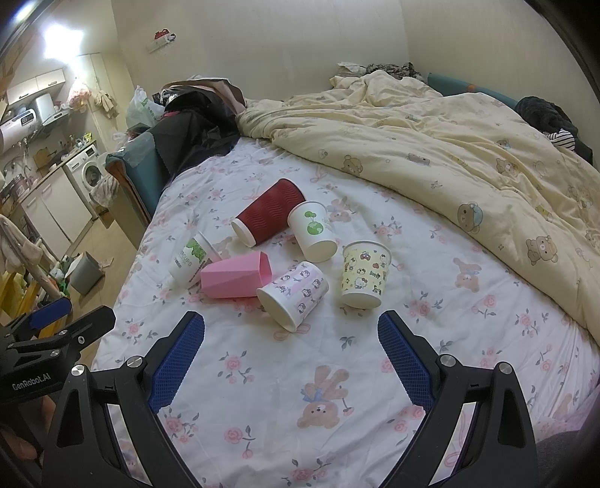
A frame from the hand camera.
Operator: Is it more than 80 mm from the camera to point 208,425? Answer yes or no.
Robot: yes
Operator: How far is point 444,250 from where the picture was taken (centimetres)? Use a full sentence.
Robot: From where the picture was taken, point 444,250 is about 31.1 cm away.
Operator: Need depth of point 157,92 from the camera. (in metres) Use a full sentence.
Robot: From the viewpoint of this photo, point 157,92 is 1.146 m away.
